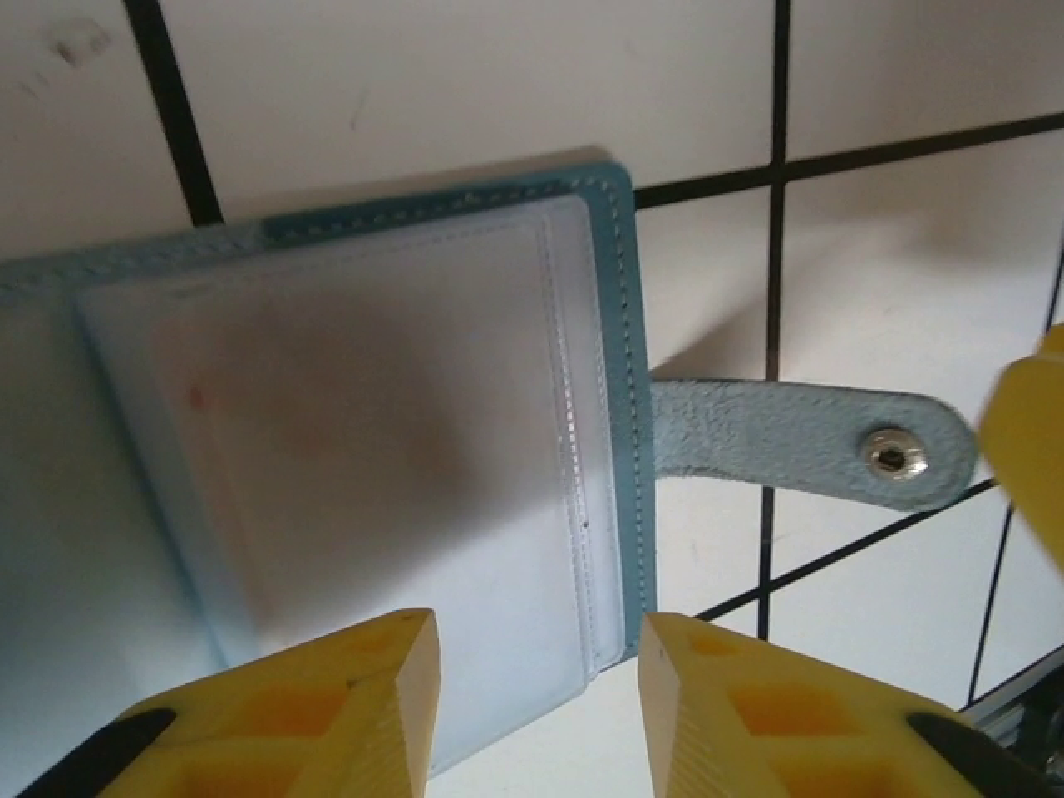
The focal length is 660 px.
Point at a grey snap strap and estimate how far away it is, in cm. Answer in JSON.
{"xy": [873, 448], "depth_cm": 11.4}
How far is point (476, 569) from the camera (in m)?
0.12
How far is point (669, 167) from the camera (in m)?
0.12
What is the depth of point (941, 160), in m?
0.14
